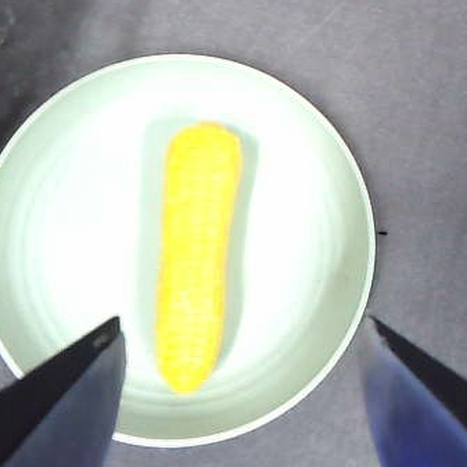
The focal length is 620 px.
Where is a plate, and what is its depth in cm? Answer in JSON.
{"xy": [56, 229], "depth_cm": 33.6}
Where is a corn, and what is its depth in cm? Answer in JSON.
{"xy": [196, 270], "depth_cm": 29.9}
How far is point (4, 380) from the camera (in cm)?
32.2
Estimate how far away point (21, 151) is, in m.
0.328
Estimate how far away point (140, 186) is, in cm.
34.4
